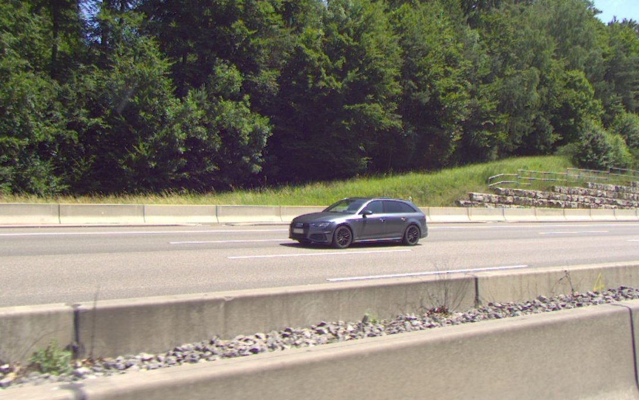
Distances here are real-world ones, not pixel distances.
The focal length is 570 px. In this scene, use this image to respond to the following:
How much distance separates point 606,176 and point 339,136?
85.5 ft

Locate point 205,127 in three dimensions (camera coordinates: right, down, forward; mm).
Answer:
(-7825, -4763, 38339)

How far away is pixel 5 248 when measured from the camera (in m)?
12.4

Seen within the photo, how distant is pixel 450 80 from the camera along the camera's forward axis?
4967 centimetres

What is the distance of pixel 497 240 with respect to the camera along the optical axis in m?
19.8

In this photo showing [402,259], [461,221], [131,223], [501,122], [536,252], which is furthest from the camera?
[501,122]

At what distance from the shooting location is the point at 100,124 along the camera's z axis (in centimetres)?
3471

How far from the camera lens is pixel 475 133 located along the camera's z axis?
189ft

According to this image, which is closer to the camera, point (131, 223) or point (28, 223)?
point (28, 223)

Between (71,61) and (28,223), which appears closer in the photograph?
(28,223)

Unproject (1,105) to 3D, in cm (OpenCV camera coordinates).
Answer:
(-1916, -546, 3203)

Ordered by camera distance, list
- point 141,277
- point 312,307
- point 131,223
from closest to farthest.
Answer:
point 312,307 < point 141,277 < point 131,223

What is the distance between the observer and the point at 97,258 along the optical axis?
1120 centimetres

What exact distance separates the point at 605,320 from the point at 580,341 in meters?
0.35

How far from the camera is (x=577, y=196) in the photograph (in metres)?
52.6

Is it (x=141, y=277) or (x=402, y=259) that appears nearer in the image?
(x=141, y=277)

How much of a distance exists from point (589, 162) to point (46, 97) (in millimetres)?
53813

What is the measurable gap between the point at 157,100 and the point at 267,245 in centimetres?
2394

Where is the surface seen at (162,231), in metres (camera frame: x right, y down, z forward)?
(-5.19, 1.01, 18.39)

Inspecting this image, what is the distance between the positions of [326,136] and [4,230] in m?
28.3

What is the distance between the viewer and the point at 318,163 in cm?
4511

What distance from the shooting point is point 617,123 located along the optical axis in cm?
7237

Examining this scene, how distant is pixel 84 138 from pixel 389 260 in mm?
27641
